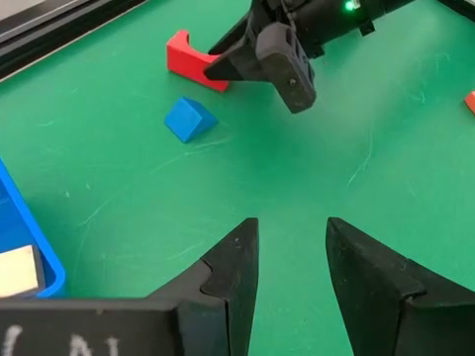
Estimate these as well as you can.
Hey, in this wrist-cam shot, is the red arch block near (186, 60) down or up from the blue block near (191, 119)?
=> up
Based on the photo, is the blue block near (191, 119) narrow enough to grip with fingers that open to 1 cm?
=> nope
